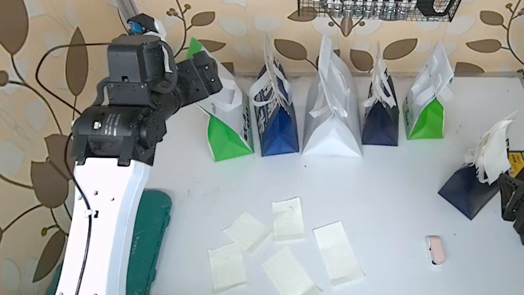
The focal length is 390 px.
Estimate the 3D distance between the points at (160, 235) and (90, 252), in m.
0.514
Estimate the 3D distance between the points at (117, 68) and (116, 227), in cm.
18.3
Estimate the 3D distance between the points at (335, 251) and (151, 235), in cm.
40.9
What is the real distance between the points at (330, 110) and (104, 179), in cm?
53.1
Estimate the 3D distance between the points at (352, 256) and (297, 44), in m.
0.630
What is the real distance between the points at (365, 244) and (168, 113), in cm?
56.1
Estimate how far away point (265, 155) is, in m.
1.031
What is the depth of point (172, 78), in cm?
56.7
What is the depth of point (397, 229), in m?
0.905
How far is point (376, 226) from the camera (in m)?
0.903
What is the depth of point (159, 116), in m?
0.473
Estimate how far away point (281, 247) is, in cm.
89.2
